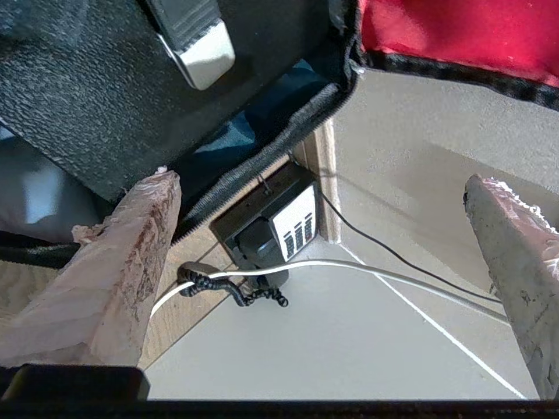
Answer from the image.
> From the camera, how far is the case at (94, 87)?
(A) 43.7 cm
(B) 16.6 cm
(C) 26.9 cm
B
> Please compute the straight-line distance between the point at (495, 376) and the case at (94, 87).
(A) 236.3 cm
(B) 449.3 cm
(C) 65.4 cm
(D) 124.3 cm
C
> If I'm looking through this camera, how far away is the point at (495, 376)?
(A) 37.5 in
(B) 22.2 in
B
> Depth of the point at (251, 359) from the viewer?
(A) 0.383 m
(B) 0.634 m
B
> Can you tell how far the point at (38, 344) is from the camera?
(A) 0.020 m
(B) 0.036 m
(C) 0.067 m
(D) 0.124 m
C
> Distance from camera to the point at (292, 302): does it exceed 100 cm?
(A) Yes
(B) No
B
